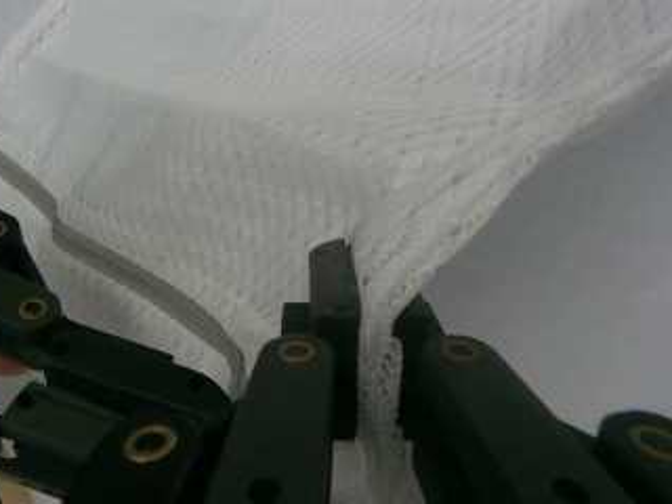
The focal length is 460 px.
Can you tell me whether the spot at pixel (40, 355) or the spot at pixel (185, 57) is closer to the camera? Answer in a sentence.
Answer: Weighing the spot at pixel (40, 355) against the spot at pixel (185, 57) for camera distance, the nearer is the spot at pixel (40, 355).
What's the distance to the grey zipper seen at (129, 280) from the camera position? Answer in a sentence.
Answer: The depth at the grey zipper seen at (129, 280) is 0.170 m.
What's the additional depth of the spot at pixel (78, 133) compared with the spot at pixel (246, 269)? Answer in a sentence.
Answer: From the viewpoint, the spot at pixel (78, 133) is farther than the spot at pixel (246, 269) by approximately 0.066 m.
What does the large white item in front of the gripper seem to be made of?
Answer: Mesh fabric
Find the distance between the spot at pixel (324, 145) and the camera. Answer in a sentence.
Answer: From where the picture was taken, the spot at pixel (324, 145) is about 0.157 m away.
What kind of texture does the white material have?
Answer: A net-like weave with small holes
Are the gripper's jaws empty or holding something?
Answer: The jaws are holding the edge of the white item between them.
